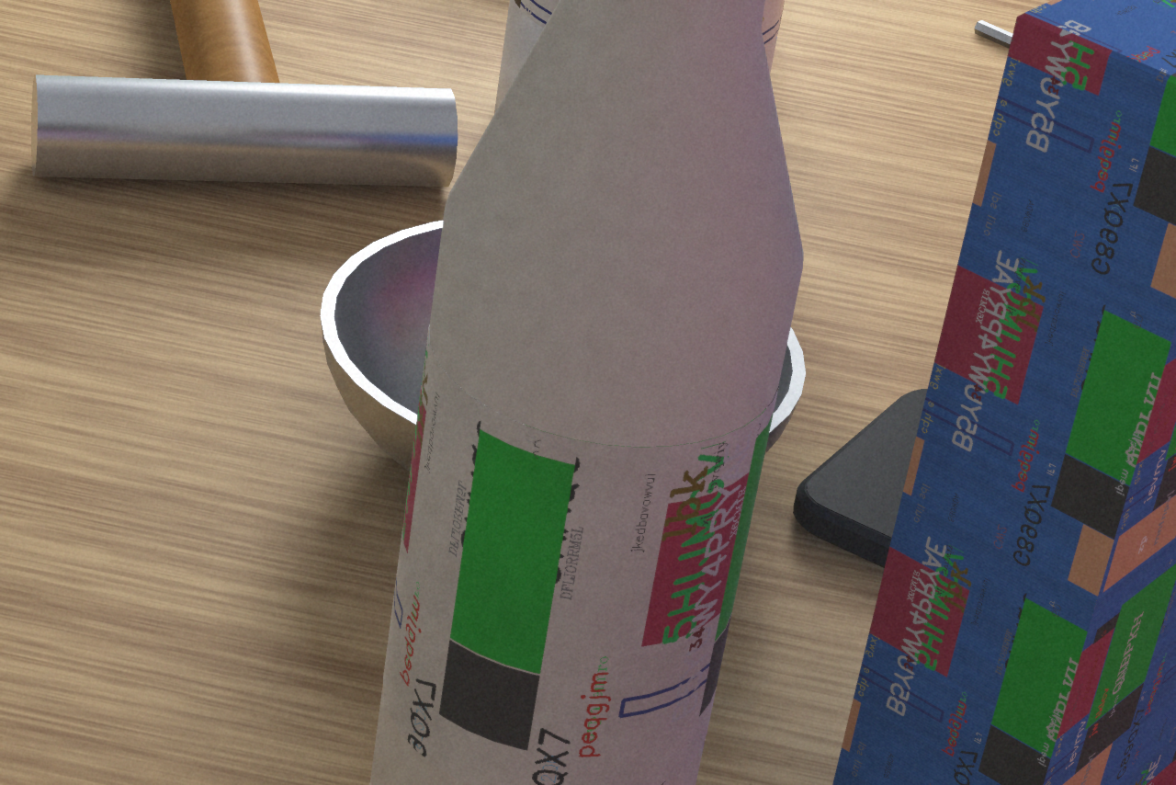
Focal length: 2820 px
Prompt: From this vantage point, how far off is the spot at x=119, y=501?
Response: 24.5 inches

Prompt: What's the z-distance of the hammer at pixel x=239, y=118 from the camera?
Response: 29.0 inches

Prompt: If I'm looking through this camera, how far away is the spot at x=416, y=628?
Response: 19.3 inches

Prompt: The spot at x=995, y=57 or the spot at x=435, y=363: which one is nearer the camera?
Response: The spot at x=435, y=363

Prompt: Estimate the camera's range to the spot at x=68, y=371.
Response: 26.1 inches

